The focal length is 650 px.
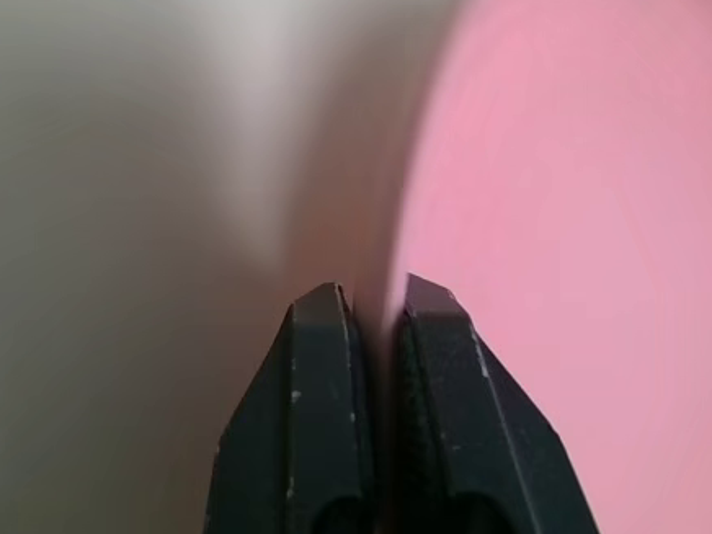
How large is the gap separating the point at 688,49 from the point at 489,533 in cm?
14.7

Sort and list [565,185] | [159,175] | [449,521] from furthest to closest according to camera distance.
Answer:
[565,185] > [159,175] > [449,521]

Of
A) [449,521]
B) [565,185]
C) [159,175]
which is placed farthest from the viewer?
[565,185]

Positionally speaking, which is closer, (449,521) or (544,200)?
(449,521)

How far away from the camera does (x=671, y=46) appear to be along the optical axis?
0.162 m

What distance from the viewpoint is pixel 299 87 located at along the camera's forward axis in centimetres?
12.8

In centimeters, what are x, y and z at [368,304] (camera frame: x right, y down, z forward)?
(0.1, 0.5, 8.4)

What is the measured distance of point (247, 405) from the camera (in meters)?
0.068

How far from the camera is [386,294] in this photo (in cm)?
8.3

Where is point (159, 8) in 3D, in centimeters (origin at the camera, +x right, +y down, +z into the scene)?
(-3.3, -4.4, 10.7)

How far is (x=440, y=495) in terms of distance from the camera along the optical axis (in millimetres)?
62

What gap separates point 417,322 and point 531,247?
65mm

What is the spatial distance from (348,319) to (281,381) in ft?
0.038

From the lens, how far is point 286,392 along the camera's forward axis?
6.8cm

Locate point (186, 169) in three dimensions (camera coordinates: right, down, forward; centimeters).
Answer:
(-2.9, -1.7, 10.8)

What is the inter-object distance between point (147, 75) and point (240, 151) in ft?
0.068

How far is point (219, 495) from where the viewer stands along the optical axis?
6.0cm

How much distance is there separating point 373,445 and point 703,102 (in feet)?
0.493

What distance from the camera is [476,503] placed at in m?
0.062

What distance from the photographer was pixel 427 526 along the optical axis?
0.213 ft

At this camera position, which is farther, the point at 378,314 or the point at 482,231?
the point at 482,231

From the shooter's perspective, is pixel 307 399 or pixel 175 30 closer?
pixel 307 399

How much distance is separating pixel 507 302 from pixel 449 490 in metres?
0.072
